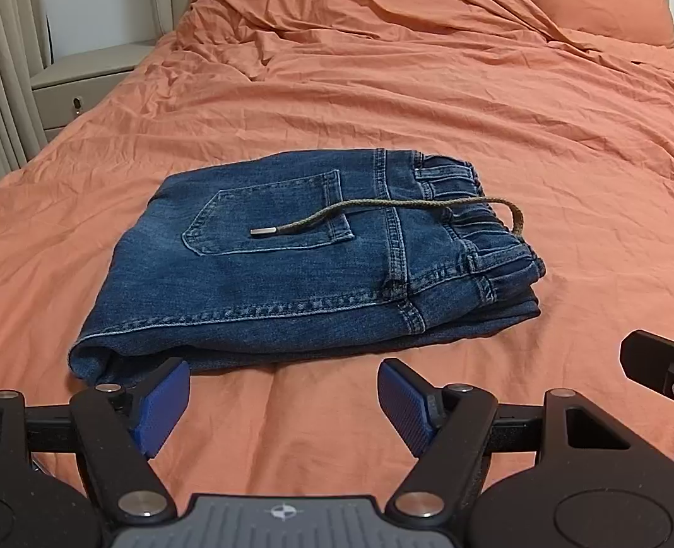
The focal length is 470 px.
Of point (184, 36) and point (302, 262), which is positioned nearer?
point (302, 262)

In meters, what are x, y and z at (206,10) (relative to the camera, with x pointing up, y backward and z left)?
(0.697, -1.073, 0.331)

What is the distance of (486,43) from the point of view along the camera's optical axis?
0.951 meters

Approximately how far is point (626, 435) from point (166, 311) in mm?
265

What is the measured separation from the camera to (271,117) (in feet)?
1.945

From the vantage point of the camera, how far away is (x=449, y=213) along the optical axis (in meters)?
0.382

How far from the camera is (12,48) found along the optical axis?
3.439ft

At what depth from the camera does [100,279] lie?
0.352 m

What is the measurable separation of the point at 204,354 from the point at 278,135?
365mm

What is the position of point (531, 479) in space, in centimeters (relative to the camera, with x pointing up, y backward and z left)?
(-3.3, -6.6, -3.2)

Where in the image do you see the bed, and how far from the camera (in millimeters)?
(565, 161), 555 millimeters

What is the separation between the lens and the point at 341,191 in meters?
0.420

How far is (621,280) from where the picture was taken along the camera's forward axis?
374 millimetres

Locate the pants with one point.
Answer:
[306, 262]

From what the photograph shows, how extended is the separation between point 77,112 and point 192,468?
139.2 cm

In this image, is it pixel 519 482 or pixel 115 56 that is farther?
pixel 115 56

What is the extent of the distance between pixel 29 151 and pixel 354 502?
1527 mm

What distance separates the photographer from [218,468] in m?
0.238

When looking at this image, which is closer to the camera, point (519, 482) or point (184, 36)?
point (519, 482)
